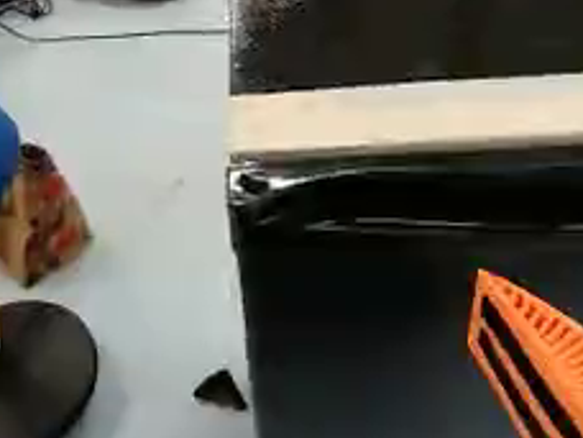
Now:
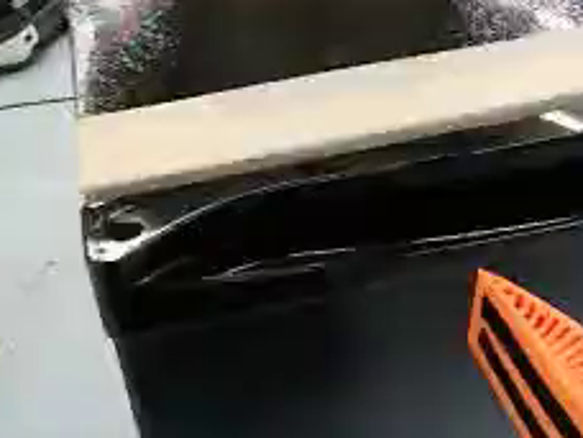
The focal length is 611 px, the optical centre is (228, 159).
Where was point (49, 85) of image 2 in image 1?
[197, 16]
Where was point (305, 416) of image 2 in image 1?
[365, 335]
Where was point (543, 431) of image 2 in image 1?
on the gripper
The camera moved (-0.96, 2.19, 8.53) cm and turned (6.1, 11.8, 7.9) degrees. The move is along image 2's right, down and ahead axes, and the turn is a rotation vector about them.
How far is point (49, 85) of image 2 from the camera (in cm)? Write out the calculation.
Match in image 1: (197, 16)
Lens distortion: small
Corrected for the turn = (197, 16) rotated by (-6.1, -11.8, -7.9) degrees = (54, 94)
Shift in y = 94 - 85 = 9 px, too small to triangulate
Estimated depth ≈ 203.2 cm
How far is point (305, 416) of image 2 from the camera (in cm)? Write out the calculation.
Match in image 1: (365, 335)
Lens distortion: small
Corrected for the turn = (365, 335) rotated by (-6.1, -11.8, -7.9) degrees = (267, 389)
Shift in x = 267 - 305 = -38 px
Pixels from centre = 267 - 228 = 39 px
Depth = (focal length × move right - pixels from centre × move ahead) / shift = (611 × (-0.96) - 39 × 8.53) / (-38) = (-586.56 - 332.67) / (-38) = -919.23 / (-38) = 24.2 cm
